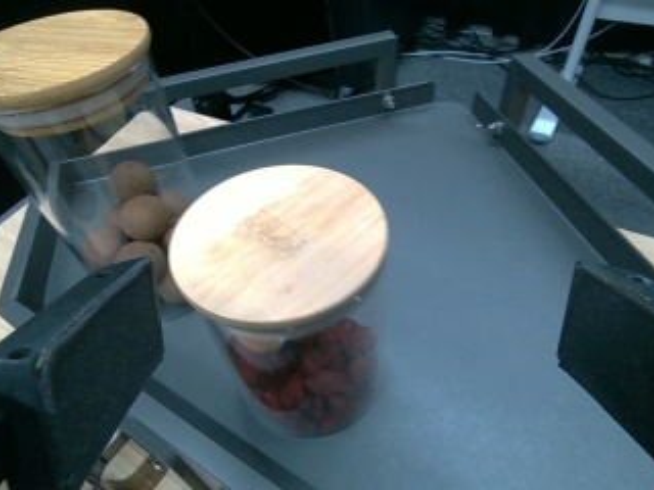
[request] is the red jar at 297,307 closer than 47 millimeters to the camera
[reply] No.
[request] is the surface at 227,305 closer than 200 millimeters to the camera
[reply] Yes.
[request] is the surface at 76,268 closer than 400 millimeters to the camera
[reply] Yes.
[request] is the surface at 348,129 closer than 500 millimeters to the camera
[reply] Yes.
[request] is the brown-ball jar at 74,133 closer than 340 millimeters to the camera
[reply] Yes.
[request] is the surface at 415,282 closer than 500 millimeters to the camera
[reply] Yes.
[request] From where this photo was taken, how far away is the surface at 489,60?
[reply] Around 1812 millimeters.
